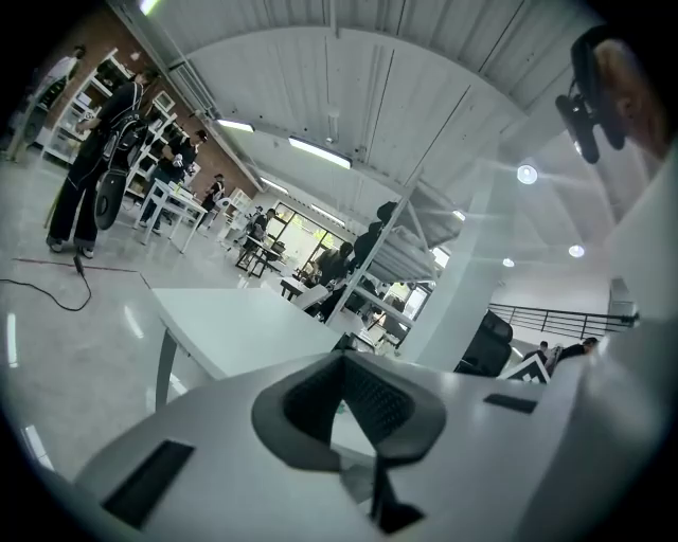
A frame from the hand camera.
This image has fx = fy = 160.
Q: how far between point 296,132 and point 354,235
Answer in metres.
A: 2.829
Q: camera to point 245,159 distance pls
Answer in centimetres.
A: 391.0
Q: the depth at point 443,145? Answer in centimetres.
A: 136.4
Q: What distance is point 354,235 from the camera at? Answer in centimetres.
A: 436.1
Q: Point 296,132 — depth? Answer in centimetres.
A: 243.4
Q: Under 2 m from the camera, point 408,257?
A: yes
